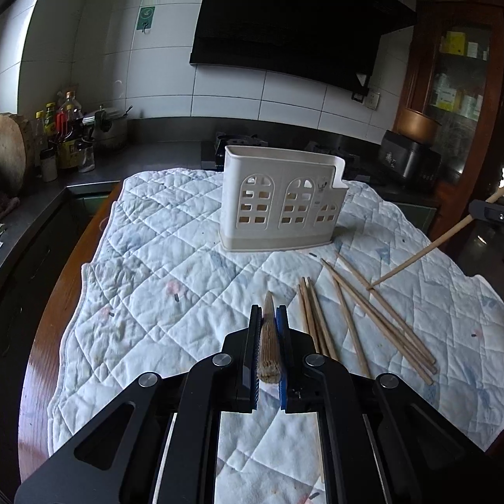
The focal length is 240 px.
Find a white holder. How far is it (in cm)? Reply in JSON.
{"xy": [281, 203], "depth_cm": 32.5}
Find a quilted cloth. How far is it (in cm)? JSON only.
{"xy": [158, 281], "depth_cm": 28.2}
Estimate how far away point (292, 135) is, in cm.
111.7
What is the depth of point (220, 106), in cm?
96.3
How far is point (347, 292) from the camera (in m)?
0.320
